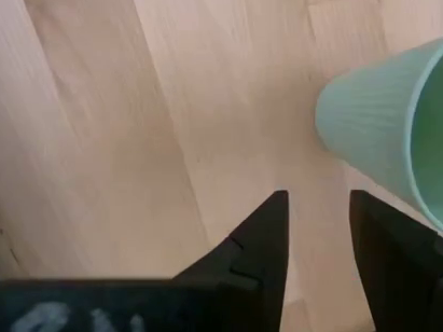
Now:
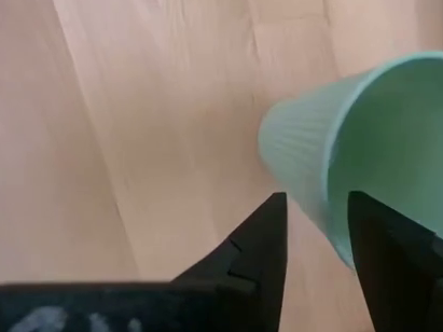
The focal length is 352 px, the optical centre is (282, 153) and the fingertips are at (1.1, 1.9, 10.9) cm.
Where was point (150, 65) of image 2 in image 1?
[216, 47]
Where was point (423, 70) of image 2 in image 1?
out of view
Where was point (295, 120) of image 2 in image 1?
[362, 92]
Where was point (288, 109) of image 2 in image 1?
[351, 84]
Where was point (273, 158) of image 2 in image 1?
[334, 134]
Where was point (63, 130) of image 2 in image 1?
[142, 113]
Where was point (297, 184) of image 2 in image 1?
[372, 161]
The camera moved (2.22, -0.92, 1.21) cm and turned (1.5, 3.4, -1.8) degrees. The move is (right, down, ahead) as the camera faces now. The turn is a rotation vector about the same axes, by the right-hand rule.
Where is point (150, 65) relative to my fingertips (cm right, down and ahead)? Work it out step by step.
In image 1: (216, 47)
Lens distortion: small
Without the rotation = (216, 47) rotated by (-1.5, -3.4, 1.8) degrees = (198, 53)
Parallax in x = 198 - 150 = 48 px
Pixels from centre = 198 - 282 = -84 px
Depth = (focal length * move right - pixels from centre * move ahead) / parallax = (352 * 2.22 - (-84) * 1.21) / 48 = (781.44 - (-101.64)) / 48 = 883.08 / 48 = 18.4 cm
Right of the camera = (x - centre x) * depth / focal length = (150 - 282) * 18.4 / 352 = -6.9 cm
Down from the camera = (y - centre y) * depth / focal length = (65 - 153) * 18.4 / 352 = -4.6 cm
From the fingertips = (right, down, depth) - fingertips = (-6.9, -4.6, 18.4) - (1.1, 1.9, 10.9) = (-8.0, -6.5, 7.5) cm
Between the fingers? no
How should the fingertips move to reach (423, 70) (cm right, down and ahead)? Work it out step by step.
In image 1: out of view, so can't triangulate
Depth by eye: about 13.5 cm
Right of the camera = (x - centre x) * depth / focal length = (423 - 282) * 13.5 / 352 = 5.4 cm
Down from the camera = (y - centre y) * depth / focal length = (70 - 153) * 13.5 / 352 = -3.2 cm
From the fingertips = (right, down, depth) - fingertips = (5.4, -3.2, 13.5) - (1.1, 1.9, 10.9) = (4.3, -5.1, 2.6) cm
Between the fingers? no
